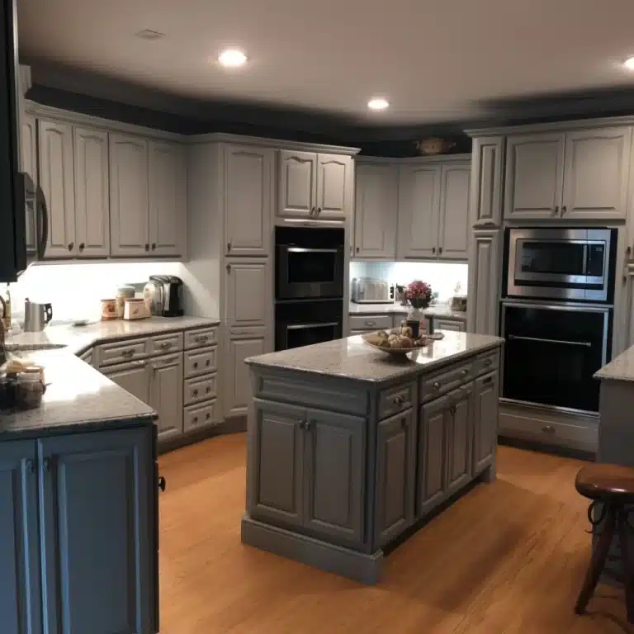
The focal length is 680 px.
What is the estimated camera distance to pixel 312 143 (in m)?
6.06

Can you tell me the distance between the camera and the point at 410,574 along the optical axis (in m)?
3.18

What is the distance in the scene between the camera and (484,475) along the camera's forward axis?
4.35 m

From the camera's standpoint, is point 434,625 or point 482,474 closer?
point 434,625

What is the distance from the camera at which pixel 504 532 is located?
3.64 metres

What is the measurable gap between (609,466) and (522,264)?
2.34 m

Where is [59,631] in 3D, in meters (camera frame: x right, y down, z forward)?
(-0.85, 1.03, 2.24)

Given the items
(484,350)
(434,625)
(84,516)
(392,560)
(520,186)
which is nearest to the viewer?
(84,516)

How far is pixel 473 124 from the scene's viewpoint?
19.5 ft

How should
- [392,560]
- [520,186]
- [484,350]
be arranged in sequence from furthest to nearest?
[520,186] > [484,350] > [392,560]

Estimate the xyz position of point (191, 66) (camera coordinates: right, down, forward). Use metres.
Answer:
(-0.75, -1.50, 4.07)

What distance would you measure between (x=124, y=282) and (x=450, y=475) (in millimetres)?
2846

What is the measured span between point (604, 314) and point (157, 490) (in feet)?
11.4

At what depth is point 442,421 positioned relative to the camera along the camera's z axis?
3.54m

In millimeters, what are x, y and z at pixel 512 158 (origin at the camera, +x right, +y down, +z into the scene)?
(1412, -1143, 4922)

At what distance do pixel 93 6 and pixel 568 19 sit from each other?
2.16 metres

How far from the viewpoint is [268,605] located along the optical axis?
2.89 m

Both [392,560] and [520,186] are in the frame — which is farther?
[520,186]

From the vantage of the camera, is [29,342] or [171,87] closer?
[29,342]

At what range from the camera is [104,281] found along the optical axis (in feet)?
16.3

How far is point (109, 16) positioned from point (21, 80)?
90 cm

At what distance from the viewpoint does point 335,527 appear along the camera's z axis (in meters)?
3.12

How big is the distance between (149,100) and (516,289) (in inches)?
119
